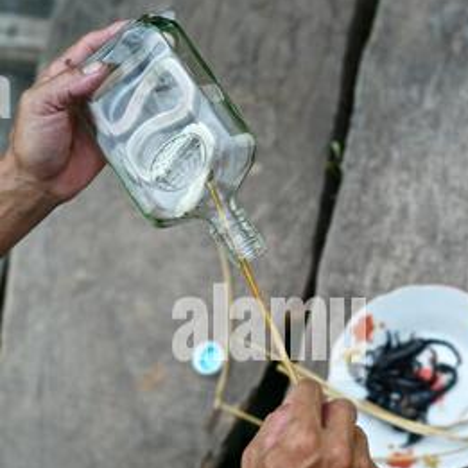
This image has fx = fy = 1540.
Prompt: Give me the width of the clear glass bottle, please. Report lengths in cm.
Response: 9.7

Prompt: Along its longest axis, how long is the clear glass bottle? Report lengths in cm.
Response: 18.4

Prompt: How far into the scene is the clear glass bottle, counting from the camera? Report lengths in cm.
Response: 109.8

